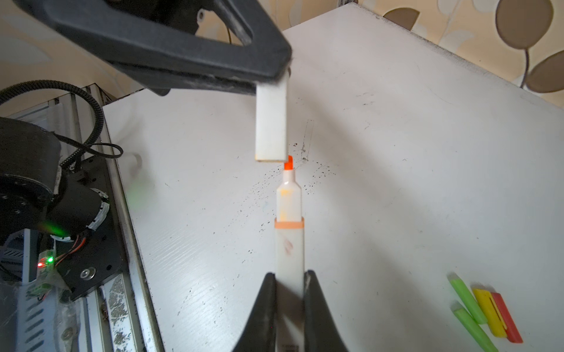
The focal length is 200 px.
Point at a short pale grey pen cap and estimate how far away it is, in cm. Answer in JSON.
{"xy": [271, 122], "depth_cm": 8.0}
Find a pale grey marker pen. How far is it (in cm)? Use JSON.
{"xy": [290, 232], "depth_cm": 8.2}
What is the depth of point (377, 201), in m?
0.286
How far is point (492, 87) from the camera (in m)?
0.398
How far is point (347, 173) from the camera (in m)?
0.310
